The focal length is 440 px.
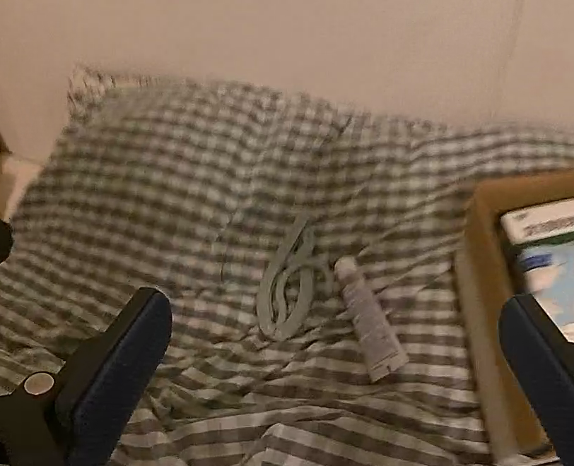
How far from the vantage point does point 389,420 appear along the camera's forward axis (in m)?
0.279

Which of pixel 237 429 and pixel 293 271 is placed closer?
pixel 237 429

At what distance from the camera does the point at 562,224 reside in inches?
10.16

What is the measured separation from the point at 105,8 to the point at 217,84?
0.185m

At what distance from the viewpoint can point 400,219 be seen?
1.322 ft

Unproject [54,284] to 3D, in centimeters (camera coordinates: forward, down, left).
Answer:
(38.6, 5.7, 22.9)

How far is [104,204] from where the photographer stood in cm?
41.4

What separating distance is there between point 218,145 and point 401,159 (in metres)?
0.187

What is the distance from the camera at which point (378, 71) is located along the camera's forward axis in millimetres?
451

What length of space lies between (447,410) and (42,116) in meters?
0.720

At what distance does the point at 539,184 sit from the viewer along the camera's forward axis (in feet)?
0.888

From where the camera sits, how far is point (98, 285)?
390 mm

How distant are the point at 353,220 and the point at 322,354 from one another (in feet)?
0.443

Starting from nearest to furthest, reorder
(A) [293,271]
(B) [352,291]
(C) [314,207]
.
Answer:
(B) [352,291], (A) [293,271], (C) [314,207]

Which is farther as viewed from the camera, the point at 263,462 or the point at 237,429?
the point at 237,429

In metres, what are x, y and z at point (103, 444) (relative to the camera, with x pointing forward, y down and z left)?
(0.076, 0.044, 0.038)

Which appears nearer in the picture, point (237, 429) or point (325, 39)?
point (237, 429)

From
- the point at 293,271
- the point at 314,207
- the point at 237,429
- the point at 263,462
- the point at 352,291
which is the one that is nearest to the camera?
the point at 263,462

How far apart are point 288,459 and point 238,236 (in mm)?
223

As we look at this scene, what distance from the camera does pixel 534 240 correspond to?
257 mm

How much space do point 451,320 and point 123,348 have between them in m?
0.305

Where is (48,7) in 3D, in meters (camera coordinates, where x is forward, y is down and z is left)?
(0.485, -0.296, 0.346)

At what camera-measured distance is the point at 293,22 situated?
43.3 cm
